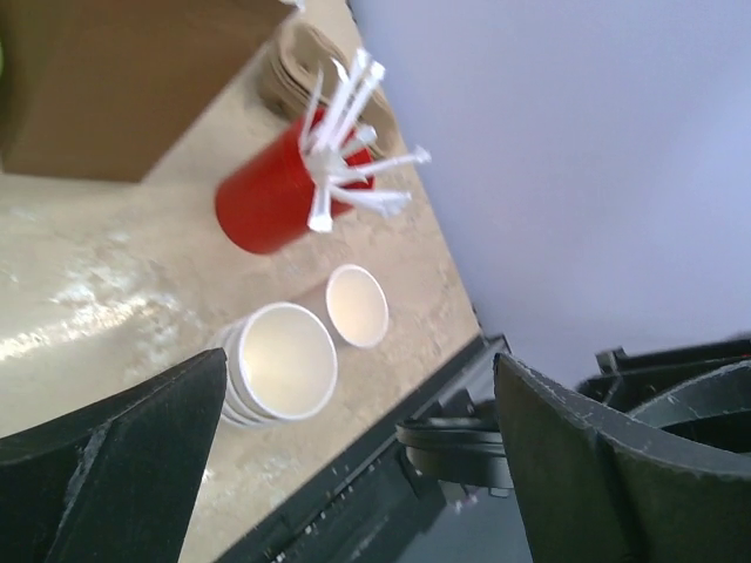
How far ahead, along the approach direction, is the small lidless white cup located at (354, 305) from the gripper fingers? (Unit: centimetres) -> around 24.1 cm
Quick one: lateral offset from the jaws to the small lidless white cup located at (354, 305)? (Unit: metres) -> left by 0.021 m
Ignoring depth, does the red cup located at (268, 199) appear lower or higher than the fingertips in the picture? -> higher
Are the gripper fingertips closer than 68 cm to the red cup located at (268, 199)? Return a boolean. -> true
